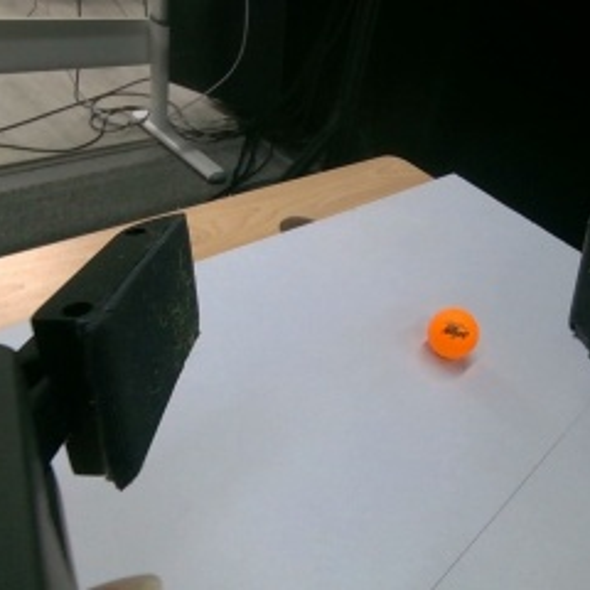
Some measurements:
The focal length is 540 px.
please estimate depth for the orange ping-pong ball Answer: Close to 41.1 centimetres.
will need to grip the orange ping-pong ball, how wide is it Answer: About 3.8 centimetres.
